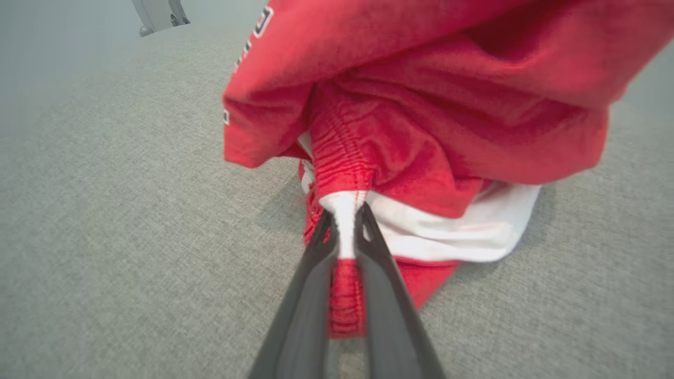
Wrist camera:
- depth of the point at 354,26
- That's 6.8cm.
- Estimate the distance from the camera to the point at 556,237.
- 12.1cm, roughly.
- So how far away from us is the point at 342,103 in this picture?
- 9.2cm from the camera.
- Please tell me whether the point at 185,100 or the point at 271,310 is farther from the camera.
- The farther one is the point at 185,100.
